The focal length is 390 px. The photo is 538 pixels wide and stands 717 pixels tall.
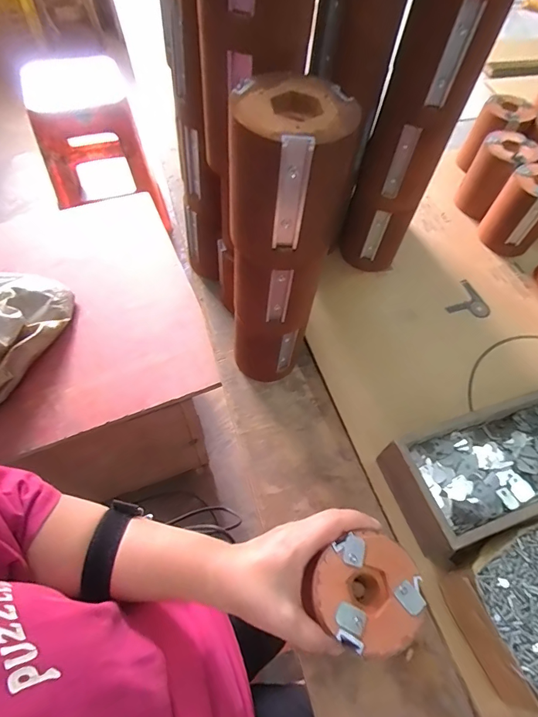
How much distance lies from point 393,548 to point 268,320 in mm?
218

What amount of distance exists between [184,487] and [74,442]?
466 millimetres

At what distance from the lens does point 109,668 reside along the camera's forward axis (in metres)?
0.224

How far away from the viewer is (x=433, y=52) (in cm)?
33.6

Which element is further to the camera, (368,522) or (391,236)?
(391,236)

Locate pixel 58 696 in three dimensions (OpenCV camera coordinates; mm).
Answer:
(-103, 165, 191)

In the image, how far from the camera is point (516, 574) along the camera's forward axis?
0.334 m

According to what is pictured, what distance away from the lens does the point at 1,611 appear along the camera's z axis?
0.202m

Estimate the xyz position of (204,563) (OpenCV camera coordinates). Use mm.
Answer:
(-49, 155, 298)

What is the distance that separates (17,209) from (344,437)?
1819mm

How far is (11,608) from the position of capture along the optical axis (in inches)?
8.10

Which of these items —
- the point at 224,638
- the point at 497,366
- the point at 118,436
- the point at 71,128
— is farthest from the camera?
the point at 71,128

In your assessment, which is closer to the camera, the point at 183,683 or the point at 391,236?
the point at 183,683

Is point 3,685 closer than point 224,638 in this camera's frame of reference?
Yes

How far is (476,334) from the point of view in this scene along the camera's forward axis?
51.4 centimetres

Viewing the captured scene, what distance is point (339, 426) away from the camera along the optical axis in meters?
0.450

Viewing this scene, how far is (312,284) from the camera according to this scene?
0.356 meters

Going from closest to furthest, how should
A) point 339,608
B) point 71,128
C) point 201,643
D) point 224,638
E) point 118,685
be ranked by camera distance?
point 118,685
point 339,608
point 201,643
point 224,638
point 71,128

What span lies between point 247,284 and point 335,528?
213mm

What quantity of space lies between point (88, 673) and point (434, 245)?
2.030ft

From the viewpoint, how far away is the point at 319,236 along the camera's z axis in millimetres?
295

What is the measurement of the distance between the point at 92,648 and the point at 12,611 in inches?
1.95

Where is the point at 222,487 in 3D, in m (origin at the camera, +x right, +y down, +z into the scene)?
(-0.127, 0.357, 1.087)
